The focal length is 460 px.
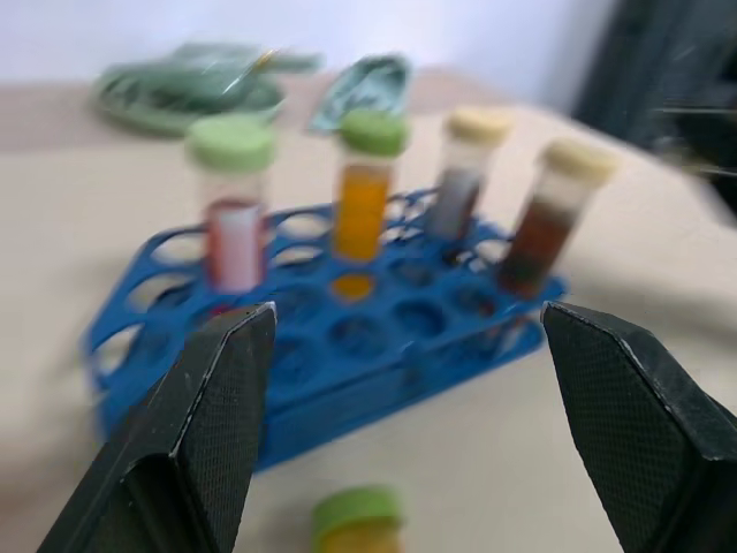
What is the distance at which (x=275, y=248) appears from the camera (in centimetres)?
27.0

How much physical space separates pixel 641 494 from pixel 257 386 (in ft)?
0.223

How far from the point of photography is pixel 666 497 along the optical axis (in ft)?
0.205

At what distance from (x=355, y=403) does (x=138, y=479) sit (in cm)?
16.5

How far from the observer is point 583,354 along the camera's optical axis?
0.282 feet

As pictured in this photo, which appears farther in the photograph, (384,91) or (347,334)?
(384,91)

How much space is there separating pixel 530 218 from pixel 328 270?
112mm

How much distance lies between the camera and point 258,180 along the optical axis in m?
0.196

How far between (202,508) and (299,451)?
0.155 meters

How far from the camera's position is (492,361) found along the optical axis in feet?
0.898

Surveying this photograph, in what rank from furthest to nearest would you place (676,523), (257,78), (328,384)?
(257,78) > (328,384) > (676,523)

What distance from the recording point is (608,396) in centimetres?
7.6

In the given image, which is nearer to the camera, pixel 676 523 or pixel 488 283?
pixel 676 523

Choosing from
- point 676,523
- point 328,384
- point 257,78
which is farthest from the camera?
point 257,78

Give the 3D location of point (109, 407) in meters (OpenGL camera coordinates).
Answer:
(-0.099, -0.050, -0.172)

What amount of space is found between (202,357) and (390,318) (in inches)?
6.46

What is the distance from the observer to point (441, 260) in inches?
11.02

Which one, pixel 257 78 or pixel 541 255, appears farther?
pixel 257 78

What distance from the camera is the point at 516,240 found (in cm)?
25.0

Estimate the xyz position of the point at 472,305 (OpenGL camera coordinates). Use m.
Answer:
(0.058, -0.016, -0.252)

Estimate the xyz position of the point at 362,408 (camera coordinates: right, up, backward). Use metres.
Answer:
(-0.003, -0.064, -0.221)

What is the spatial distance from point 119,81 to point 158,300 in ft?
1.181

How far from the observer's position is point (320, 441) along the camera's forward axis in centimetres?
21.5
